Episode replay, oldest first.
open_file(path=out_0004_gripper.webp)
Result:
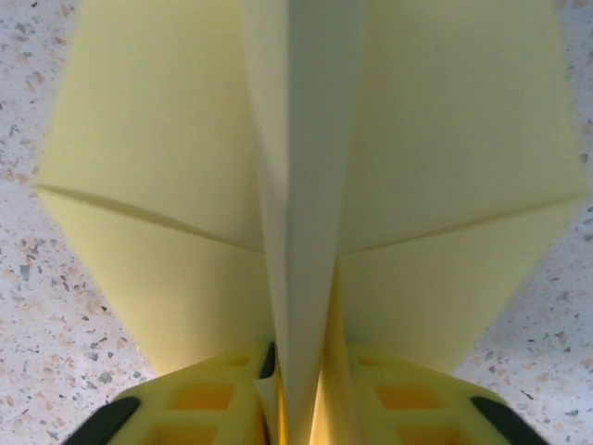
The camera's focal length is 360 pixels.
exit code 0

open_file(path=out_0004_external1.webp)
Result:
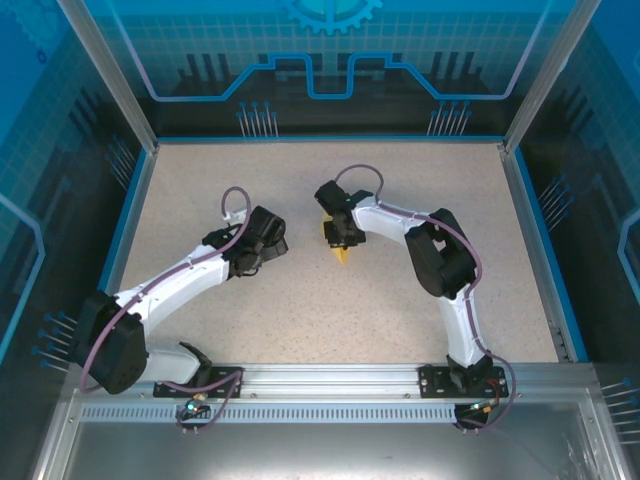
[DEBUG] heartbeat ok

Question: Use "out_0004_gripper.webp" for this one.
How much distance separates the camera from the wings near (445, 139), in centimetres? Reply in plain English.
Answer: Close to 8.0 centimetres.

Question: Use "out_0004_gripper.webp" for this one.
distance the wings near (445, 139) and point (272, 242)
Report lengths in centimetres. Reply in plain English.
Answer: Just about 4.4 centimetres.

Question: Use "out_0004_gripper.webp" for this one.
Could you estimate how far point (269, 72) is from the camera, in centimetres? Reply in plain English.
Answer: Around 7.2 centimetres.

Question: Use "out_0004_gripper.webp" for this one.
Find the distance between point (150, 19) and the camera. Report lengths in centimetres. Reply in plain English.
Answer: Depth: 7.7 centimetres.

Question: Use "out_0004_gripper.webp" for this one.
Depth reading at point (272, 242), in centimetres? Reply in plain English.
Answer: Looks like 7.9 centimetres.

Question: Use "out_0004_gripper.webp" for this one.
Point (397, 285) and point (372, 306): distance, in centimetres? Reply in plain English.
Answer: The distance is about 0.8 centimetres.

